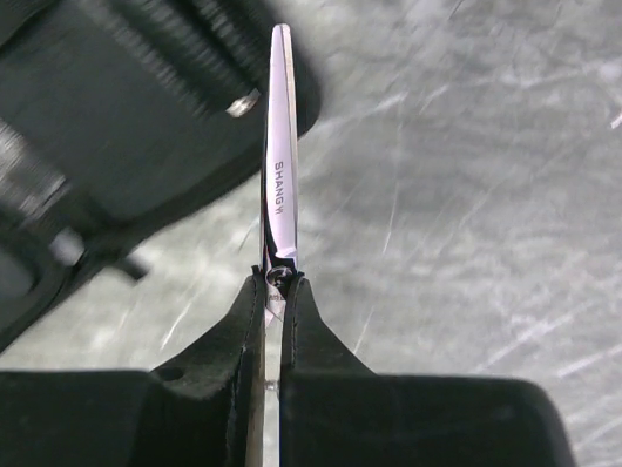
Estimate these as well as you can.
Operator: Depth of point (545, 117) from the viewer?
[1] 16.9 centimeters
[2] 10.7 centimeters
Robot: 1
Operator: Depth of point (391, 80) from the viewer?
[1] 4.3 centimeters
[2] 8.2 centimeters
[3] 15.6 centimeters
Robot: 3
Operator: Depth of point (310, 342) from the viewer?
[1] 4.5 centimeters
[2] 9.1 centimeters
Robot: 2
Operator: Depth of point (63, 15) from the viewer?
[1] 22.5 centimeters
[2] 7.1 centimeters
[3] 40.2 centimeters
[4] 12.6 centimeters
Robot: 4
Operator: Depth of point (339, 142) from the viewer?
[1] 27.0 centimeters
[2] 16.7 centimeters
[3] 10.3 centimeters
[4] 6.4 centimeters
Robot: 2
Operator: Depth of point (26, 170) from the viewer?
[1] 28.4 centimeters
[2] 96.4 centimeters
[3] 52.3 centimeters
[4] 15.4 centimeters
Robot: 4
